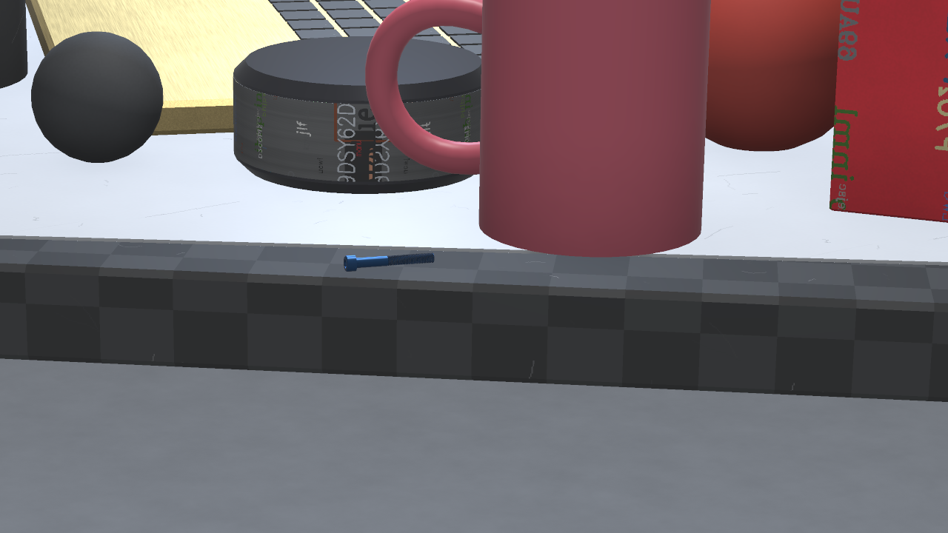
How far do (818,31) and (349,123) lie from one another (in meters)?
0.160

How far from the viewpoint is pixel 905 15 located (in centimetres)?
78.9

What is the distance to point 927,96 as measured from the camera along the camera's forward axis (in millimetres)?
794

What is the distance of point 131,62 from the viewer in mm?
841

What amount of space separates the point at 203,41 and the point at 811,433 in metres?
1.738

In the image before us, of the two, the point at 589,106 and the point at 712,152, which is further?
the point at 712,152

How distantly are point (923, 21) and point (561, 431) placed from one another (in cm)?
187.3

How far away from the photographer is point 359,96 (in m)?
0.813

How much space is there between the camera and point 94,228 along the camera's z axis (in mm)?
782

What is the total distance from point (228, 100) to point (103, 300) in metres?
0.166

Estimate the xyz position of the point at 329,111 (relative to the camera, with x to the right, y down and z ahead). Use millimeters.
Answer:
(-45, -48, 814)

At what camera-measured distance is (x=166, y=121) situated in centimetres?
89.3

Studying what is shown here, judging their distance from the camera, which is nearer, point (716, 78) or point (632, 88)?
point (632, 88)

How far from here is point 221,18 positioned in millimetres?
1034

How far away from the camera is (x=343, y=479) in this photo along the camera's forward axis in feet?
8.224

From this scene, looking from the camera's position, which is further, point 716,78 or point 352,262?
point 716,78

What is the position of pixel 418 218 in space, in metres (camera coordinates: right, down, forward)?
(-0.017, -0.015, 0.799)

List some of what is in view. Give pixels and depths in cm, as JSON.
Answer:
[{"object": "mug", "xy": [569, 118], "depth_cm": 75.0}, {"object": "bolt", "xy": [385, 260], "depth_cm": 74.7}]
